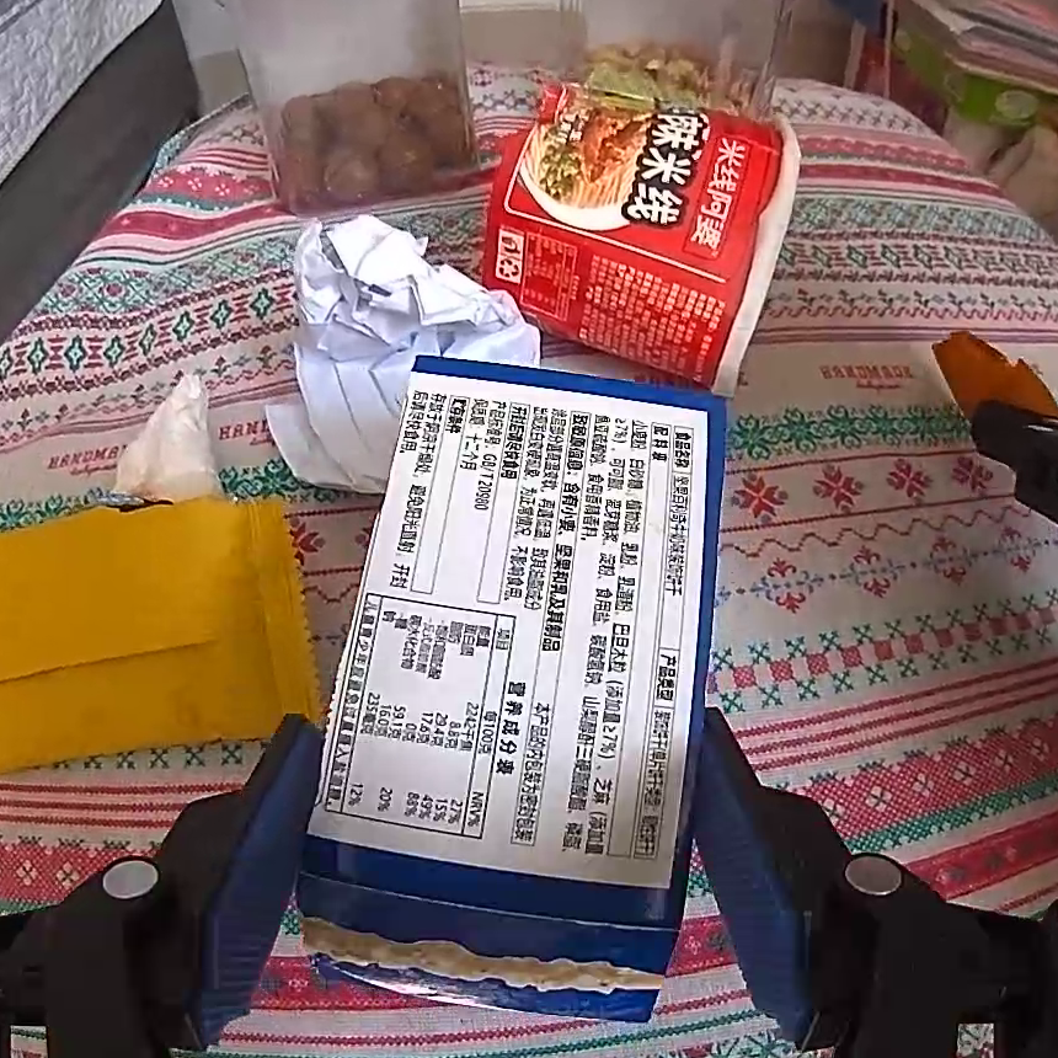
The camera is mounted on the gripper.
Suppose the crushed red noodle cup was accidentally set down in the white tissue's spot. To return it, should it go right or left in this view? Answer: Right
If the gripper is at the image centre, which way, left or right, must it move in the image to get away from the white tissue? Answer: Right
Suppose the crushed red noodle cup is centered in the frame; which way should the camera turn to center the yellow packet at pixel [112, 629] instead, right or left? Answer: Left
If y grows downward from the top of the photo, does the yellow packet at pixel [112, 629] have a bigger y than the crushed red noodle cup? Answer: Yes
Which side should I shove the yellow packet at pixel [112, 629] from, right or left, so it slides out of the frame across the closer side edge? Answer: Right
